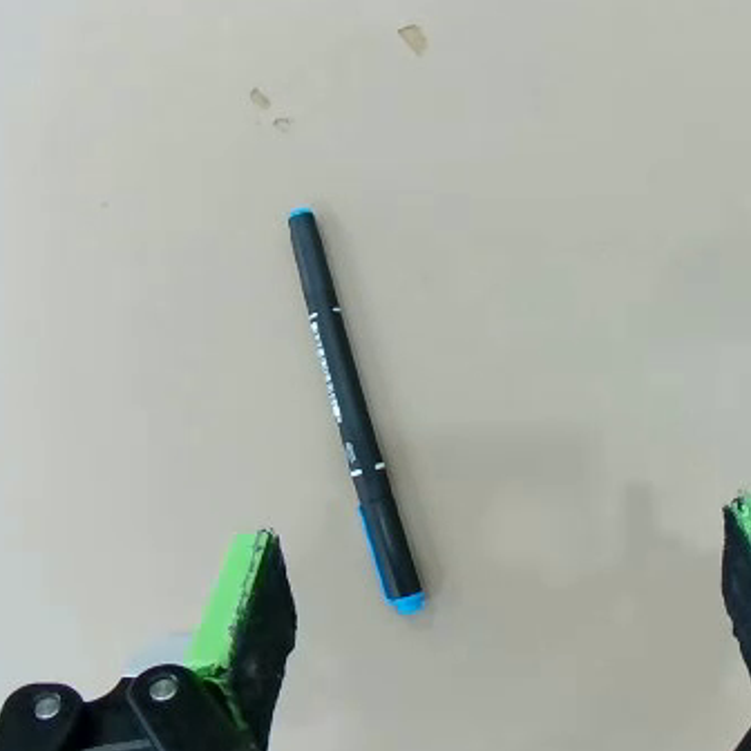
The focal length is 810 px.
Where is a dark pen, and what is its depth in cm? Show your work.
Location: (354, 410)
Edge pixels: (293, 211), (408, 613)
Size in pixels = sqrt((408 - 293)^2 + (613 - 211)^2) = 418 px
Physical size ≈ 13.1 cm
Depth = focal length * physical size / size in pixels = 810 * 13.1 / 418 = 25.4 cm
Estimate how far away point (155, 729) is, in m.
0.085
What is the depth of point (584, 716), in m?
0.230
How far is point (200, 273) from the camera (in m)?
0.266
